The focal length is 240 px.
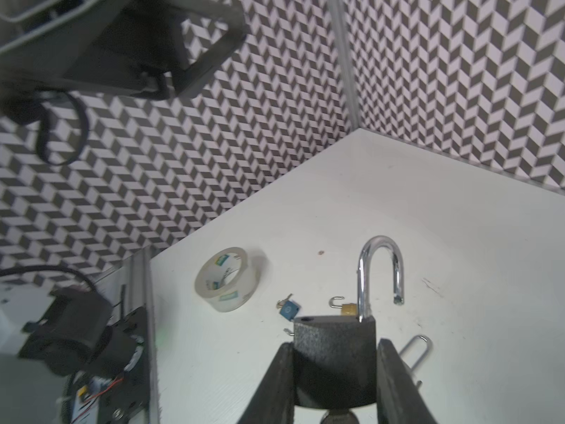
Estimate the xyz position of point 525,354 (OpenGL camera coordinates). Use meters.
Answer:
(0.275, -0.152, -0.212)

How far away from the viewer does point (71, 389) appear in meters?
0.452

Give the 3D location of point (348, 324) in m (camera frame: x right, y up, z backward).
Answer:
(0.024, -0.039, -0.081)

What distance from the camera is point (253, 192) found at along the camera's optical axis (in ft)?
2.555

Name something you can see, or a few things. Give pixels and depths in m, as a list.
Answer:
- black padlock (333,366): 0.079 m

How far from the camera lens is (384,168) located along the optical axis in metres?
0.561

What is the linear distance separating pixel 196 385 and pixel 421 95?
27.27 inches

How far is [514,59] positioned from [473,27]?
0.289ft

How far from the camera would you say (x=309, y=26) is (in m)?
0.655

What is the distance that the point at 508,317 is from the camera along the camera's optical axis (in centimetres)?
24.3

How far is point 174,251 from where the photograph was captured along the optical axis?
652 mm

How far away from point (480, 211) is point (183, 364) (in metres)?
0.560

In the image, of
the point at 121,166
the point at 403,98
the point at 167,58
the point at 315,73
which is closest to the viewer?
the point at 167,58

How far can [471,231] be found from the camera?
343 mm

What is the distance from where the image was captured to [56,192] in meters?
0.597

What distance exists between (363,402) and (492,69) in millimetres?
538

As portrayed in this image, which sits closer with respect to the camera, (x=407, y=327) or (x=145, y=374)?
(x=407, y=327)

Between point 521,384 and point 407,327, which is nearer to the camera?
point 521,384
